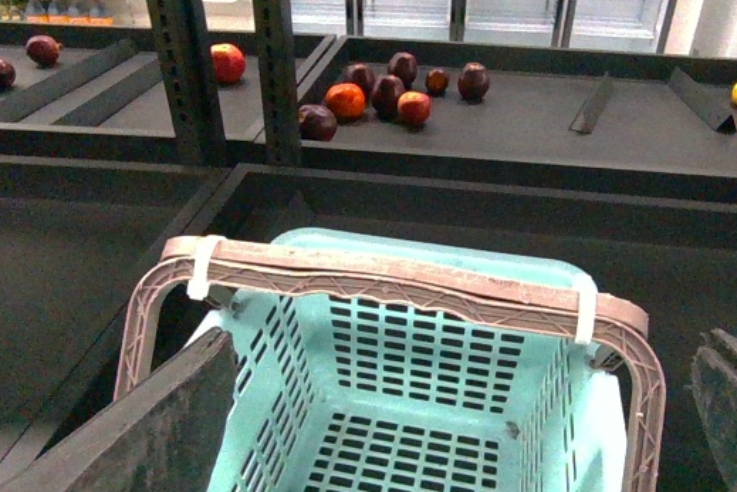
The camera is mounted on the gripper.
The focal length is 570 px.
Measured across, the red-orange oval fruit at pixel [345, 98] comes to 0.097 m.
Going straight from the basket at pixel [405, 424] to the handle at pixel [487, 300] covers 0.342 m.
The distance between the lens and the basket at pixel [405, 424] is 0.583 m.
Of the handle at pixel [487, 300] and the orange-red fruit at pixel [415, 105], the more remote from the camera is the orange-red fruit.
